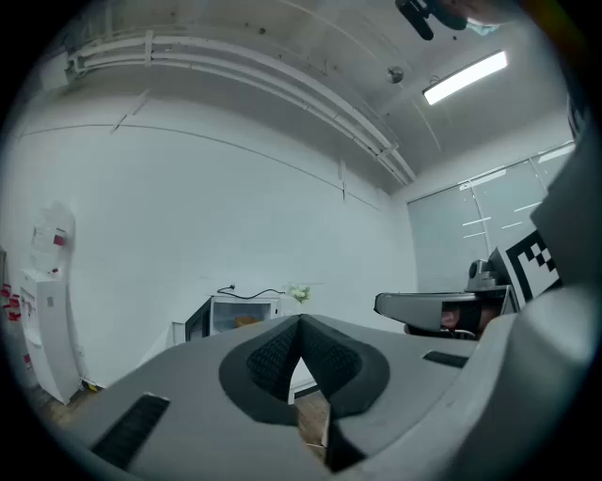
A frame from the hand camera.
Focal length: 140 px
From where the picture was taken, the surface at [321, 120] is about 2.00 m away.
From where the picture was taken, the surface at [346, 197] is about 1.80 m away.
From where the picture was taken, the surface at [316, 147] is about 1.74 m away.
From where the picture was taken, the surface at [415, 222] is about 2.15 m away.
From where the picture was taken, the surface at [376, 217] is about 2.11 m away.
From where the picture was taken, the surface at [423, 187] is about 2.02 m away.
